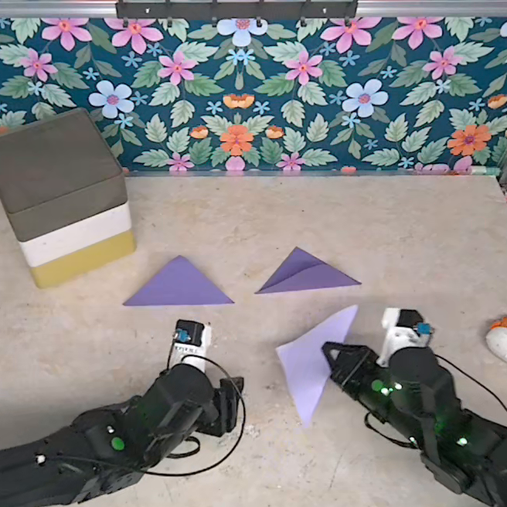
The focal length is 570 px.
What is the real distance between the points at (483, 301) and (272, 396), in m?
0.440
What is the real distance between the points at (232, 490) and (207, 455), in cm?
6.2
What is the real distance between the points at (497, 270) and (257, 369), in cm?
51.4
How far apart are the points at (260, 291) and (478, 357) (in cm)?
38.5
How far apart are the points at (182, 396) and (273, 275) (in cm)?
49.1
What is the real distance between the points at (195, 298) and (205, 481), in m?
0.312
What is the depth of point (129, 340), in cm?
98.6
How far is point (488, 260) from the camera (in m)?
1.088
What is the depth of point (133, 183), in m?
1.242
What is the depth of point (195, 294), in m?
1.041
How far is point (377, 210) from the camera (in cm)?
117.0
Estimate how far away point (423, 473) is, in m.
0.843
